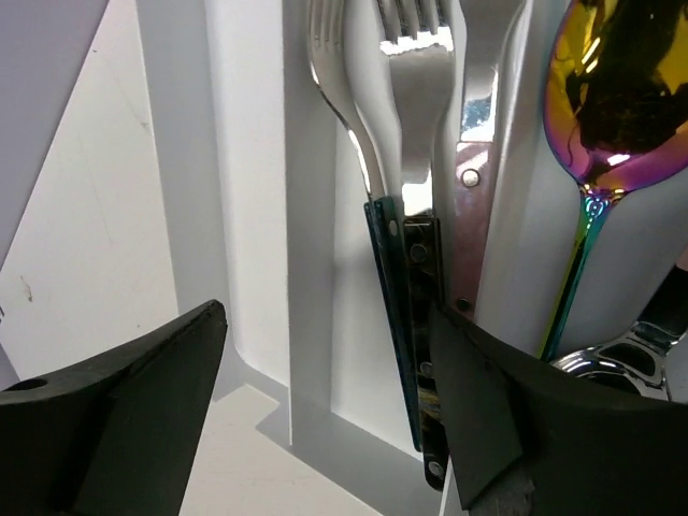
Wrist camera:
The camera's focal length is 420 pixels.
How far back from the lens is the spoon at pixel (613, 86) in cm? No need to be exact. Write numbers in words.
Ten centimetres
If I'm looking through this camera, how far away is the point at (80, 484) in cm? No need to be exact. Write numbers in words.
Seven centimetres
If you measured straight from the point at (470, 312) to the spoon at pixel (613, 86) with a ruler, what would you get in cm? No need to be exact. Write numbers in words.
Eight centimetres
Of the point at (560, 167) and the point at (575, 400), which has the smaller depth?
The point at (575, 400)
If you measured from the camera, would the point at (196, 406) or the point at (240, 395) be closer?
The point at (196, 406)
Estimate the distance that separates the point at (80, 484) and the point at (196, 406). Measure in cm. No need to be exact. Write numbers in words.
Five centimetres
